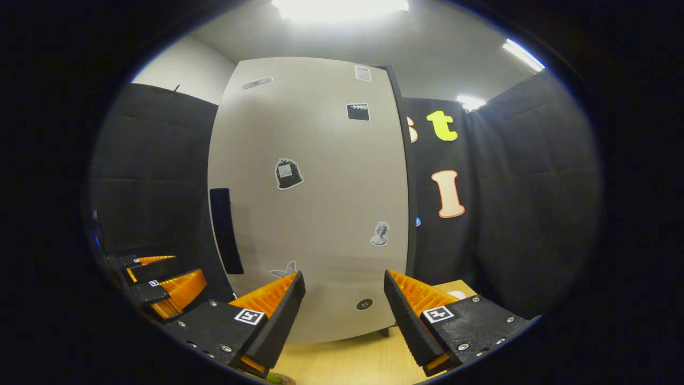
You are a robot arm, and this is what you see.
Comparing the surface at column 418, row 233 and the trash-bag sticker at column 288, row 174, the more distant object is the surface at column 418, row 233.
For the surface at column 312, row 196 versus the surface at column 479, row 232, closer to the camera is the surface at column 312, row 196.
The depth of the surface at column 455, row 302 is 65mm.
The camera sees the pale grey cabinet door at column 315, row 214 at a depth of 244mm.
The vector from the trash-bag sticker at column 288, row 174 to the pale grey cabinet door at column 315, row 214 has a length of 76mm.
